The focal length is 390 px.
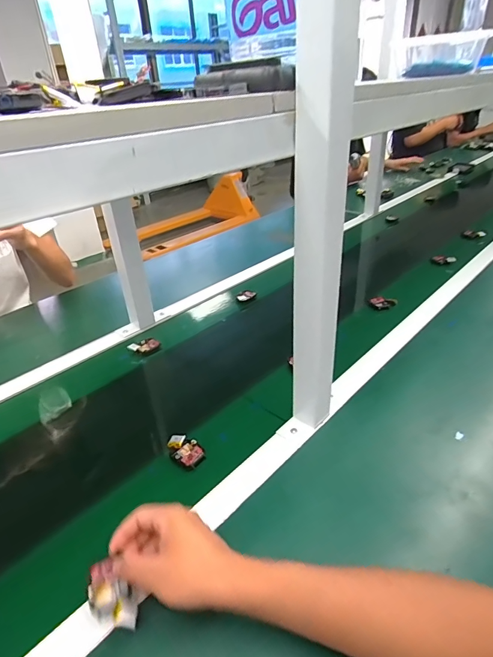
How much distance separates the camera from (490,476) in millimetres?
466

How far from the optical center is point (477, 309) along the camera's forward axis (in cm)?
78.1

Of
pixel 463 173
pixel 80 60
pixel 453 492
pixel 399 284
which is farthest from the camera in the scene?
pixel 463 173

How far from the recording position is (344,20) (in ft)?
1.060

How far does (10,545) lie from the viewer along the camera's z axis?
1104 millimetres

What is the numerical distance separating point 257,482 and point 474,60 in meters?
0.788

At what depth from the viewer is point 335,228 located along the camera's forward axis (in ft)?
1.387

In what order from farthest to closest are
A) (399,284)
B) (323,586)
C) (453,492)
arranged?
(399,284) → (453,492) → (323,586)

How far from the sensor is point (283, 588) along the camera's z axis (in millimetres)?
321

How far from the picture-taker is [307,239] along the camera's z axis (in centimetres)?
43.1

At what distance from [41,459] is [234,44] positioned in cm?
106.5

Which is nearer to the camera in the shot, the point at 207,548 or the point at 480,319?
the point at 207,548

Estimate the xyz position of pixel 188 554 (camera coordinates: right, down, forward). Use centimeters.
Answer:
(-5.0, 19.7, 33.9)

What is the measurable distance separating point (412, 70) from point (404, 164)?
112.5cm

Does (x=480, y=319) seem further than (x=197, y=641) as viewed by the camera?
Yes

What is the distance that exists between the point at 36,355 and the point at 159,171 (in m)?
0.755

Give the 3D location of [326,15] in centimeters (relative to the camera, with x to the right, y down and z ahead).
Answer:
(6.5, -25.4, 32.2)

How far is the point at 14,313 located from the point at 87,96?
30.55 inches

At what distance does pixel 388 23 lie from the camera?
3.499 feet

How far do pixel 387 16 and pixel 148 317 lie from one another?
1.049m

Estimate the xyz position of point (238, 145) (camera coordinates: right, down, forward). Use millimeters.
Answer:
(-7, -158, 341)

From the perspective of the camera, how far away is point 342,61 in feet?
1.108

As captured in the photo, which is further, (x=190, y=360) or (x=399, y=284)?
(x=399, y=284)
